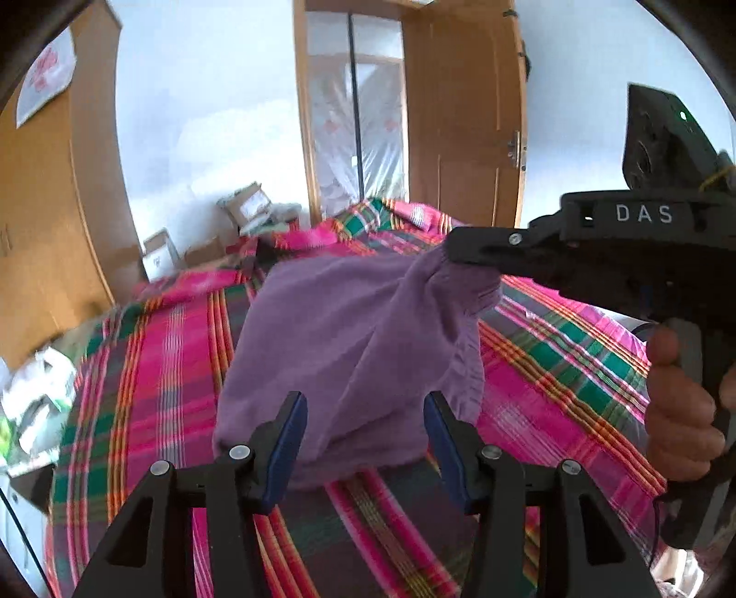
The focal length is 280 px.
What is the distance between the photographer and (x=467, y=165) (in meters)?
1.278

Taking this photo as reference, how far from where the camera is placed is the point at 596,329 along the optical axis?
0.937ft

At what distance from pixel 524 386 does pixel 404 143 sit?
204.4 centimetres

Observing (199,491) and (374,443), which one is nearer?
(199,491)

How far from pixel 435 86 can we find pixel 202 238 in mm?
1597

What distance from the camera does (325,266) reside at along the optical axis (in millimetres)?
248

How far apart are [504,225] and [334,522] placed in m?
1.384

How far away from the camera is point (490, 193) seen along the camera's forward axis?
3.930ft

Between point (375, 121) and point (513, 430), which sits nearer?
point (513, 430)

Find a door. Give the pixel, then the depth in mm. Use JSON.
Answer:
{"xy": [465, 120], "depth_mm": 1134}

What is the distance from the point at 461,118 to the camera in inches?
45.36

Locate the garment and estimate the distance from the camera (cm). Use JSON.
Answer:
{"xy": [349, 340], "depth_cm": 19.5}

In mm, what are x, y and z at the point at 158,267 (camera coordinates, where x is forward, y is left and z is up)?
(1071, 987, 268)

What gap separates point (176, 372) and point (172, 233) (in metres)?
1.274

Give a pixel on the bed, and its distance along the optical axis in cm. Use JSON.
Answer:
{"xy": [152, 359], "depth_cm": 28.9}

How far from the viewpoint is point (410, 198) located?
6.465ft

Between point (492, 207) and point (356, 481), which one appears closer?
point (356, 481)

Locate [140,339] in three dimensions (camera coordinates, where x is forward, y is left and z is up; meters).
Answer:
(0.323, 0.336, -0.024)

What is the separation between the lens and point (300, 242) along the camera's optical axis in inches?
19.70

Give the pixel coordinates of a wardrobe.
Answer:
[46, 221]

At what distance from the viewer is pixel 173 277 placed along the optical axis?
1.541 ft
